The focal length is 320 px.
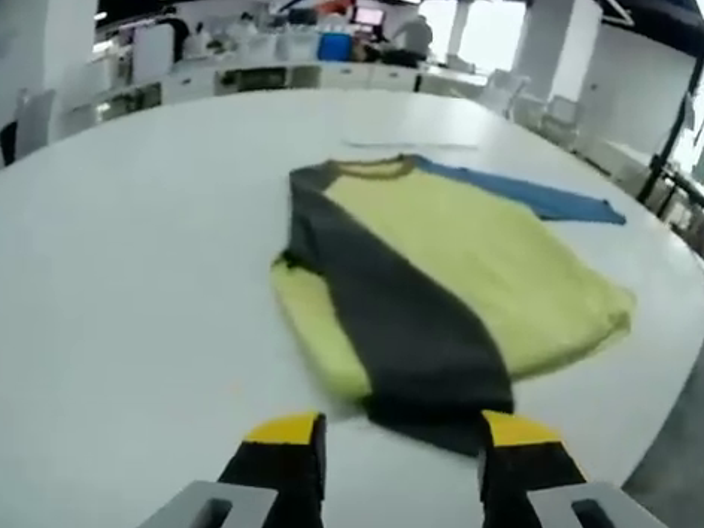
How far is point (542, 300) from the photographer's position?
254 millimetres

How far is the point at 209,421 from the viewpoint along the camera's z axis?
16.0 cm

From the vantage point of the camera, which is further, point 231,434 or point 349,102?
point 349,102

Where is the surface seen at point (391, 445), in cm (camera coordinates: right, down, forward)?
(2.0, 10.4, 16.0)

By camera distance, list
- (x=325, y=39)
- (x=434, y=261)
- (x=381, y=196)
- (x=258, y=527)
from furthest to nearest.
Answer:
(x=325, y=39), (x=381, y=196), (x=434, y=261), (x=258, y=527)

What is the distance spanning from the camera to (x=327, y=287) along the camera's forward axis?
0.818ft

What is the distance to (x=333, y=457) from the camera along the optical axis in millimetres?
153

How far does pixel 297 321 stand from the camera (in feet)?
0.72

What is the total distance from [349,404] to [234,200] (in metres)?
0.27

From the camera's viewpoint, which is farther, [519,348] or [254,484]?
[519,348]

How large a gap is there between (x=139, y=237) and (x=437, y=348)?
1.032 feet

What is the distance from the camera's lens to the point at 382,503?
5.22 inches

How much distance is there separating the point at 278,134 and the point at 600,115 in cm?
513.9

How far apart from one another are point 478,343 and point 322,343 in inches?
4.26

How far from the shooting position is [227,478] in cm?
6.5

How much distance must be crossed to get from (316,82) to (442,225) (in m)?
2.29

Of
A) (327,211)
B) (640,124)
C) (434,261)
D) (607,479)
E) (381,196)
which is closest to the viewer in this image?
(607,479)

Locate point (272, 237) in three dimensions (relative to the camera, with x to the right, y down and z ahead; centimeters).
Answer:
(-7.8, -2.6, 30.2)

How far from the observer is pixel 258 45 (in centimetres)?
179.8

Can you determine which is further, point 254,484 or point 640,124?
point 640,124

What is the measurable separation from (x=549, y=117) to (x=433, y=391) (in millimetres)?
3895

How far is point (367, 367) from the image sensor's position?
0.597 feet

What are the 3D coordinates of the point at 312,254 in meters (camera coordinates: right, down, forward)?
(-0.035, -0.009, 0.276)
